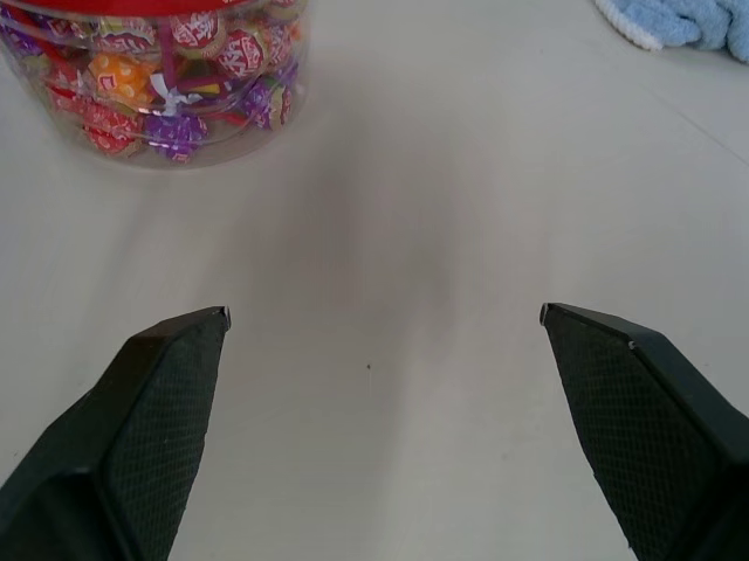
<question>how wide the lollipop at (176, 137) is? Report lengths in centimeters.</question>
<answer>2.2 cm</answer>
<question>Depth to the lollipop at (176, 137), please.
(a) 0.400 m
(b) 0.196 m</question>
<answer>b</answer>
